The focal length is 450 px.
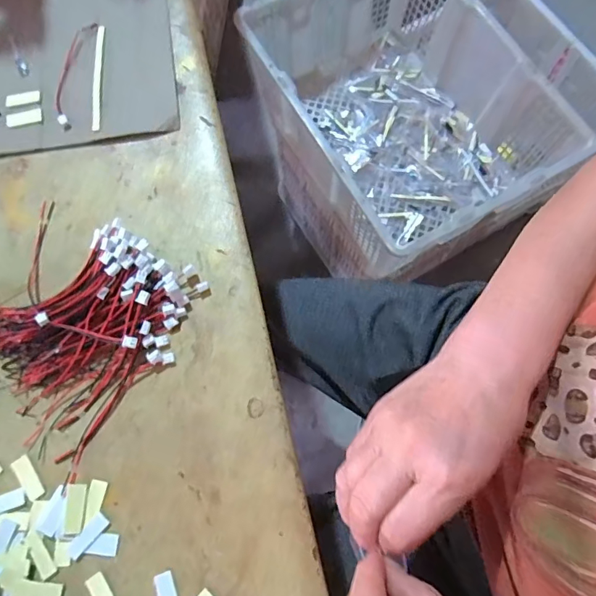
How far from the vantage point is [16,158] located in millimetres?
348

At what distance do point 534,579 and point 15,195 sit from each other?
0.447 metres

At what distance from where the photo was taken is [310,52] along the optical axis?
0.842 meters

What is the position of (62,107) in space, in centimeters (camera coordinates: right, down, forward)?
(-18.6, -15.1, 35.5)

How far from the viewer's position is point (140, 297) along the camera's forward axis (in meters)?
0.299

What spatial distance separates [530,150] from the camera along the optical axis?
746 millimetres

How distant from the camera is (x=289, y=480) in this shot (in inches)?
11.30

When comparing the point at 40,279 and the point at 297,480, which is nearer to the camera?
the point at 297,480

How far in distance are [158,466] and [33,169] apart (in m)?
0.243

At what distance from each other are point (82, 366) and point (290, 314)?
0.288m

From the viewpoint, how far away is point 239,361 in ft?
0.987

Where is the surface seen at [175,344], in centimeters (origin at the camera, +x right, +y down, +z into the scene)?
(-8.4, 3.2, 30.9)

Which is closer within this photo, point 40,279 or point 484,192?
point 40,279

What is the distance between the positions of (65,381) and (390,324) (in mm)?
326

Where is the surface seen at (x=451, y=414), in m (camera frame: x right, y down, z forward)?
(0.082, 0.062, 0.239)

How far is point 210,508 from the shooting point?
0.281m

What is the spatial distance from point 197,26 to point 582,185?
34.1 centimetres

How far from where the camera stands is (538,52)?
0.964 meters

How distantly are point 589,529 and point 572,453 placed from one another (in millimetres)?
40

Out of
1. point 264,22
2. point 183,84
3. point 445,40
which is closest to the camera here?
point 183,84

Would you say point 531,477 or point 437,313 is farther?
point 437,313

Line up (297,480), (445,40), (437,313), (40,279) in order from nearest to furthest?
(297,480) < (40,279) < (437,313) < (445,40)

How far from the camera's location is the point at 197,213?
336 mm
